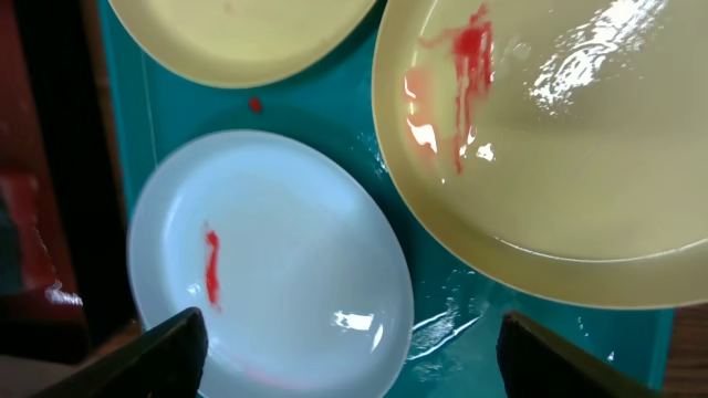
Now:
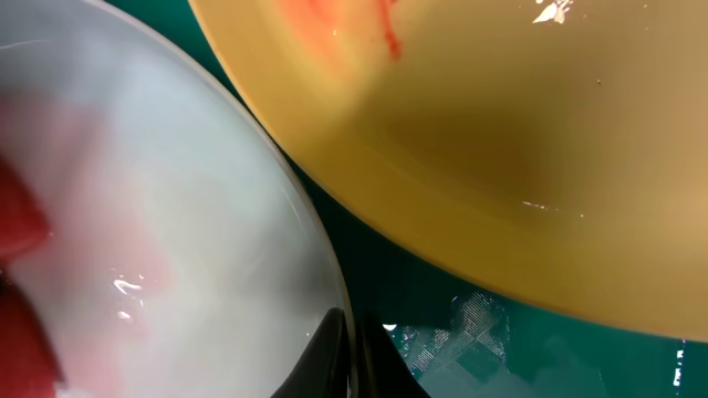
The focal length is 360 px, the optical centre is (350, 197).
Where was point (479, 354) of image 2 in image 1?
[515, 305]
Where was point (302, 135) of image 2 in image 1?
[437, 183]
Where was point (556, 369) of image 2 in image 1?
[556, 316]
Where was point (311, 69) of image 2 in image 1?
[445, 152]
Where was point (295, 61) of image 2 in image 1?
[438, 147]
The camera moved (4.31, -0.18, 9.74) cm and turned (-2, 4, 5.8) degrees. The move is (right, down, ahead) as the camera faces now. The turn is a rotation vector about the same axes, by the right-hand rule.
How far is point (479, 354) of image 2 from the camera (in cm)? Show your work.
Same point in image 1: (515, 305)
Lens distortion: small
With the camera's turn undone = (515, 305) rotated by (2, -4, -5.8) degrees = (493, 273)
Shift in y = 273 - 354 = -81 px
Pixels from centre = 273 - 197 = 76 px
Depth = (focal length * move down - pixels from centre * move ahead) / shift = (360 * (-0.18) - 76 * 9.74) / (-81) = (-64.8 - 740.24) / (-81) = -805.04 / (-81) = 9.9 cm
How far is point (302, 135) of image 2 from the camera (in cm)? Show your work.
Same point in image 1: (437, 183)
Lens distortion: small
With the camera's turn undone = (437, 183) rotated by (2, -4, -5.8) degrees = (409, 163)
Shift in x = 409 - 302 = 107 px
Pixels from centre = 409 - 350 = 59 px
Depth = (focal length * move right - pixels from centre * move ahead) / shift = (360 * 4.31 - 59 * 9.74) / 107 = (1551.6 - 574.66) / 107 = 976.94 / 107 = 9.1 cm
